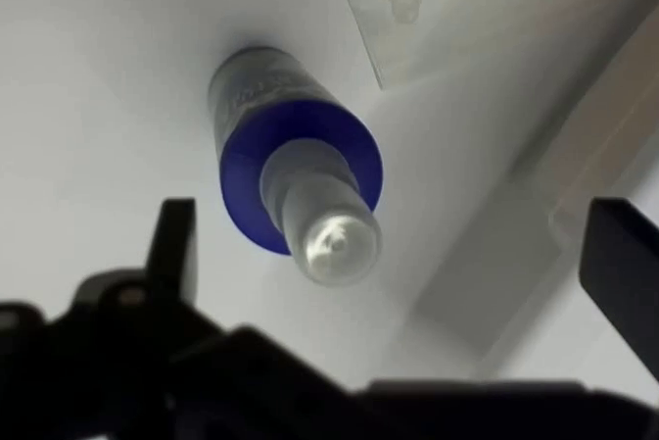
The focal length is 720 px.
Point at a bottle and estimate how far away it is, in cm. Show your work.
Position in the image: (297, 147)
Opposite edges: (239, 227), (349, 112)
Size in pixels = sqrt((349 - 239)^2 + (227 - 112)^2) = 159 px
True size: about 4.9 cm
Distance = focal length * true size / size in pixels = 720 * 4.9 / 159 = 22.2 cm
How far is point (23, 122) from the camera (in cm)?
35.4
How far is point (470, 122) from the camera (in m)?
0.372
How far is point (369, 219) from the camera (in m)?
0.182
